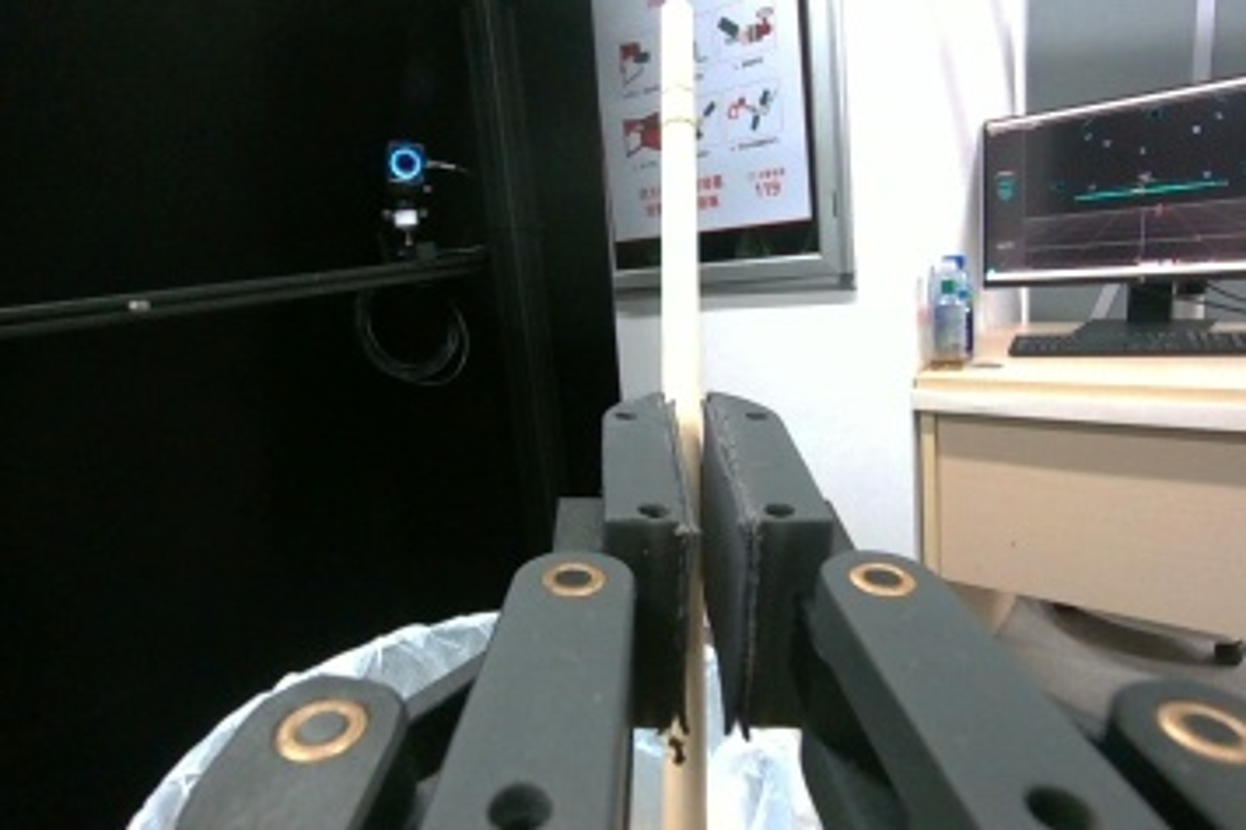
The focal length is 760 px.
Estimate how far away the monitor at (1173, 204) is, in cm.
138.2
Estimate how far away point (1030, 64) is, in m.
1.771
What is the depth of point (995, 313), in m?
1.737
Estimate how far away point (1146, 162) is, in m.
1.420
